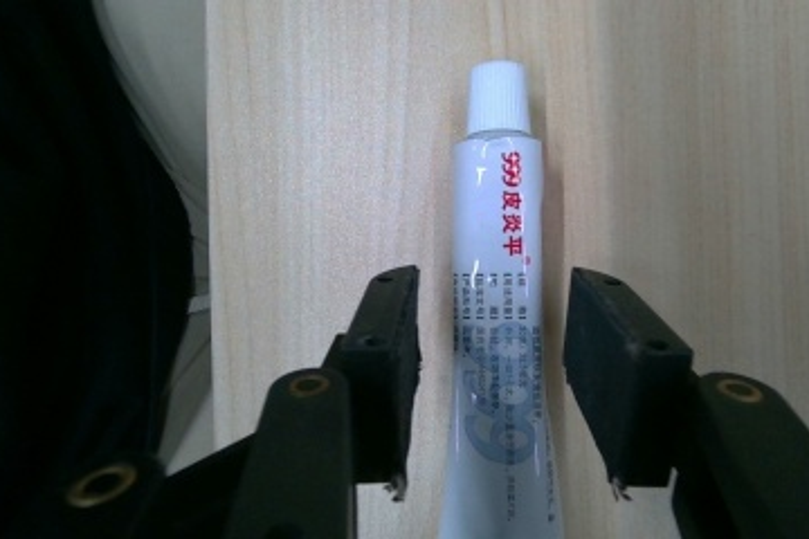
Taking depth into account, the white lid at 500,84 and the white tube at 502,499 are 8.6 centimetres apart.
From the image, the width of the white lid is estimated at 1.3 centimetres.
The white lid has a depth from the camera of 10.9 centimetres.
